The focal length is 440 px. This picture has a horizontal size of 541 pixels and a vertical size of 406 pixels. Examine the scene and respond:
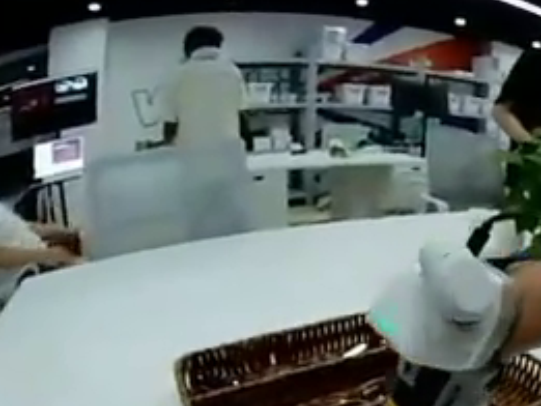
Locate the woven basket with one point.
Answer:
(220, 388)

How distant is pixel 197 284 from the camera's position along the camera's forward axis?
0.800 meters

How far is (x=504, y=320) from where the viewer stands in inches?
8.96

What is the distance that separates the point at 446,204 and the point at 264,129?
253.8 cm

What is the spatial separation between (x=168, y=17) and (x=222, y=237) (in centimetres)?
373.0

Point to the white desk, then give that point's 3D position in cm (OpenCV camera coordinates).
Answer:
(94, 388), at (-23.6, 20.8, 48.9)

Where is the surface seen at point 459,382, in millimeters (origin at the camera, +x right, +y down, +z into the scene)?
(129, 124, 265)

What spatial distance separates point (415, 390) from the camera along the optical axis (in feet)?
0.990

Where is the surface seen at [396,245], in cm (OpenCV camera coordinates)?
(28.2, 9.4, 94.9)

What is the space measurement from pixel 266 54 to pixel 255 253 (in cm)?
368.7

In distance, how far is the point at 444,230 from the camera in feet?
3.472

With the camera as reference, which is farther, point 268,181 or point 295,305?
point 268,181

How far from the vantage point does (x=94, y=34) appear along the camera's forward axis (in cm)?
403.4

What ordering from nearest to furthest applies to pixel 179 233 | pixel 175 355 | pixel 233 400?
pixel 233 400 → pixel 175 355 → pixel 179 233

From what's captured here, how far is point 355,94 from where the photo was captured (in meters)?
4.033

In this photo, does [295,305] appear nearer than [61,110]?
Yes

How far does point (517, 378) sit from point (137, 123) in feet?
14.094

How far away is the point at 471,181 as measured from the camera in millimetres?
1960

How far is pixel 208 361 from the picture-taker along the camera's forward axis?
0.461 m
